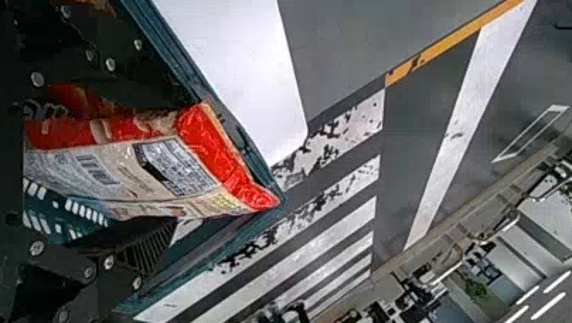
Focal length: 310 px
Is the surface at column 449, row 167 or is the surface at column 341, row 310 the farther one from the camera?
surface at column 341, row 310
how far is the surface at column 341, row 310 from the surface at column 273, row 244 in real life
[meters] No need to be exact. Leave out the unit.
4.9
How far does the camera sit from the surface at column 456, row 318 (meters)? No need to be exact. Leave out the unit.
12.0
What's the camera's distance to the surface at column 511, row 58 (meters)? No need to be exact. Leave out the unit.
2.6
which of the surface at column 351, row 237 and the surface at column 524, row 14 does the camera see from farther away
surface at column 351, row 237
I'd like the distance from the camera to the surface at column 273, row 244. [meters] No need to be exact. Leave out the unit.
2.6
